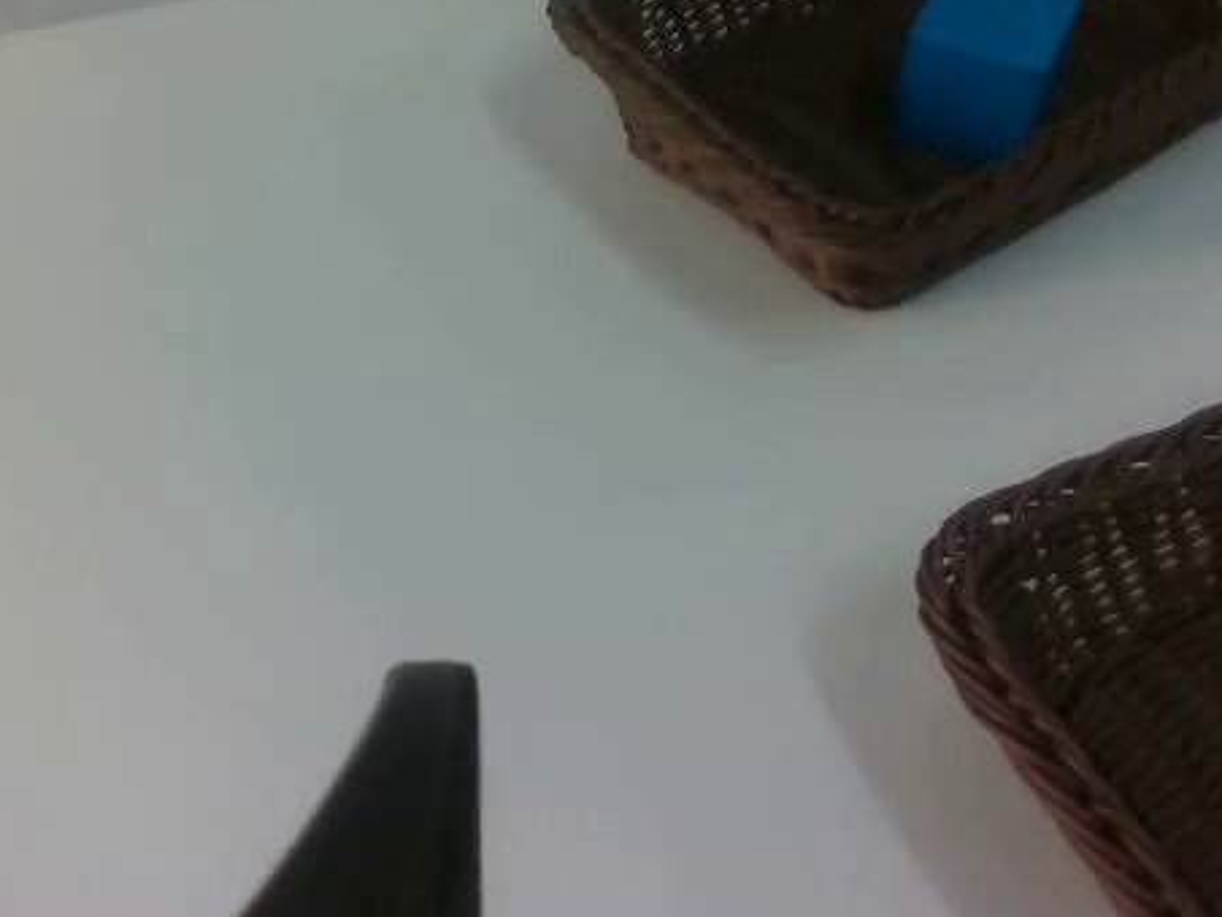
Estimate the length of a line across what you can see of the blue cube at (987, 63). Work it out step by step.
Physical size ≈ 5.2 cm
Edge pixels: (908, 39), (1053, 84)
Size in pixels = √((1053 − 908)² + (84 − 39)²) = 152 px
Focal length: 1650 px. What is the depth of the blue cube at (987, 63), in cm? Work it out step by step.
Depth = focal length × physical size ÷ size in pixels = 1650 × 5.2 ÷ 152 = 56.4 cm
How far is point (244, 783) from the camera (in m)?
0.488
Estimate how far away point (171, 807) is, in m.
0.484
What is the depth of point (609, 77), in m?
0.599
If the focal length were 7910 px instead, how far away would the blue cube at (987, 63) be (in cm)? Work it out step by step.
Depth = focal length × physical size ÷ size in pixels = 7910 × 5.2 ÷ 152 = 270.6 cm
